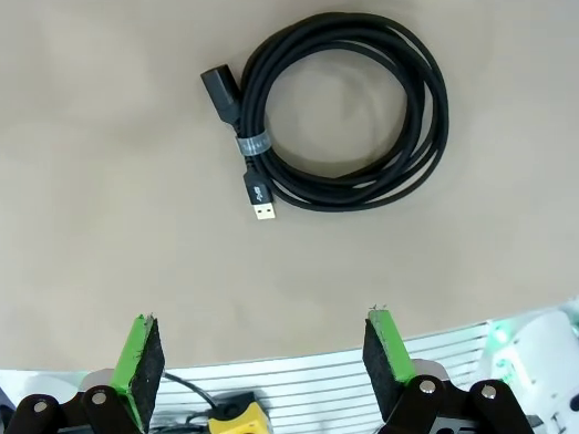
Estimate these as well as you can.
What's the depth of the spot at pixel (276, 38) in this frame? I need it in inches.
8.0
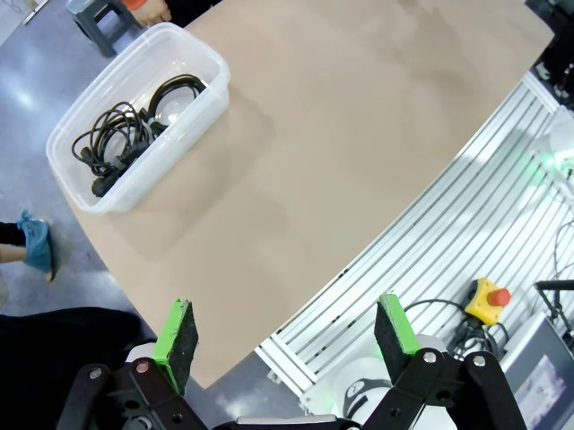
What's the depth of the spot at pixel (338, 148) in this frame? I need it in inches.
21.6
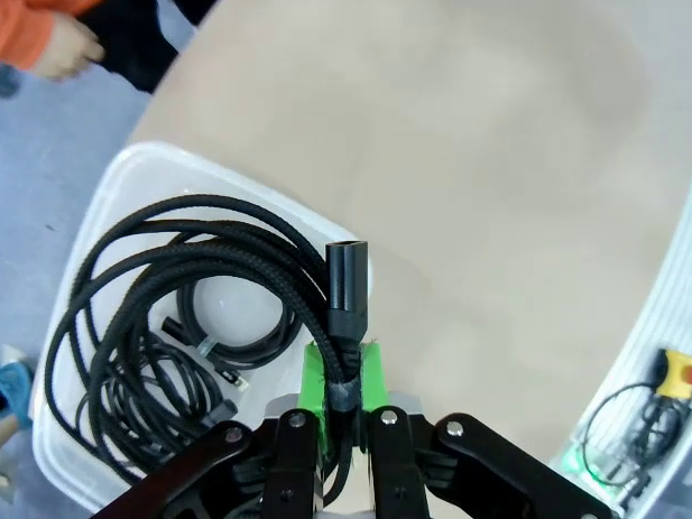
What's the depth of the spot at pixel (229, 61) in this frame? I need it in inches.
14.3
